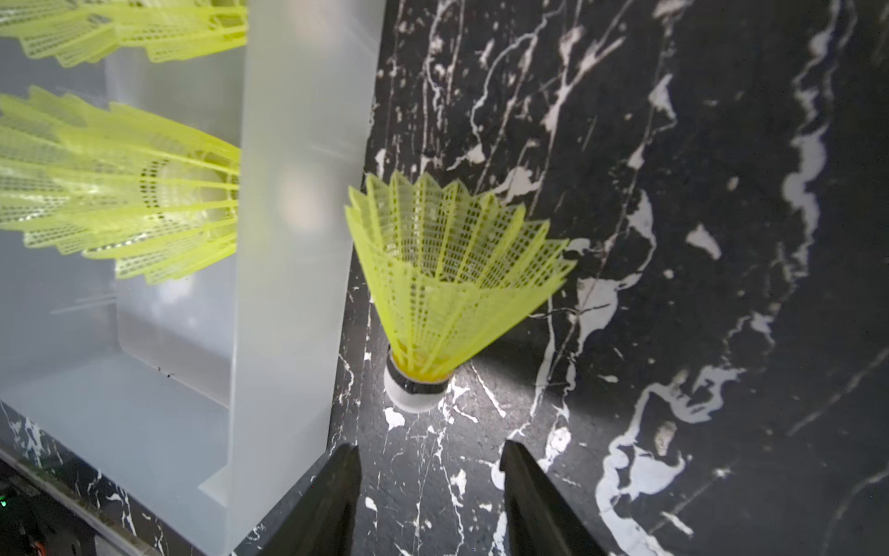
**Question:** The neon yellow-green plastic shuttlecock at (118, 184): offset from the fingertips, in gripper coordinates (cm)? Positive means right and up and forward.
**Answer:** -11, 7, 5

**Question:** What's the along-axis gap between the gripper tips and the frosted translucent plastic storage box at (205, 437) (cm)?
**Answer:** 5

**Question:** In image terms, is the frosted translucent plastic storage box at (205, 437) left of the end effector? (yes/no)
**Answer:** yes

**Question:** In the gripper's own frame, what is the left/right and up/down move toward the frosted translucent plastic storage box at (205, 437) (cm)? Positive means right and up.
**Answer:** -12, -5

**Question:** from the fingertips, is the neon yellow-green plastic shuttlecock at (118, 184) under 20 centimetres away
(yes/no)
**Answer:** yes

